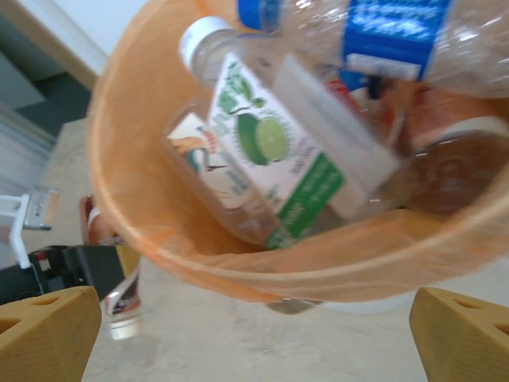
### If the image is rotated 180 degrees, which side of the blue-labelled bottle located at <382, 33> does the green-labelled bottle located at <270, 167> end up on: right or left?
Right

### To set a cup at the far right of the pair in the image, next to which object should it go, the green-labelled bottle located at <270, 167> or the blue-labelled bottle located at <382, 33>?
The blue-labelled bottle

